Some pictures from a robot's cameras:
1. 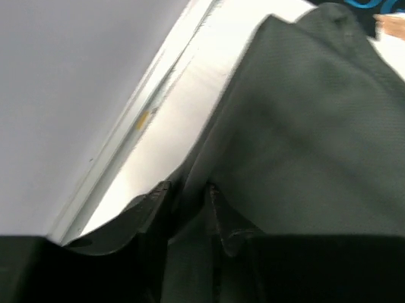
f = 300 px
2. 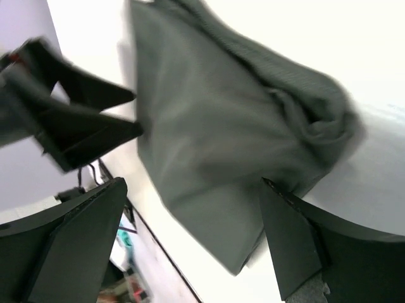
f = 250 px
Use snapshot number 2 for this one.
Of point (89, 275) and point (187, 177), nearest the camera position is point (89, 275).
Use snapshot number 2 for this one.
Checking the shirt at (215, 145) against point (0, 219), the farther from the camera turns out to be point (0, 219).
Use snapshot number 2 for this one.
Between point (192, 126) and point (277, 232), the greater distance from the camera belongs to point (192, 126).
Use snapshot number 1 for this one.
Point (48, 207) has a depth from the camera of 0.209m.
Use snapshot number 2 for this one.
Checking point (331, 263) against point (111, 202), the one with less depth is point (331, 263).
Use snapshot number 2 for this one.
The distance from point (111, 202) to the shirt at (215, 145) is 0.080m.
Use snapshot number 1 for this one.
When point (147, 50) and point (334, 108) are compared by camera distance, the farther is point (147, 50).
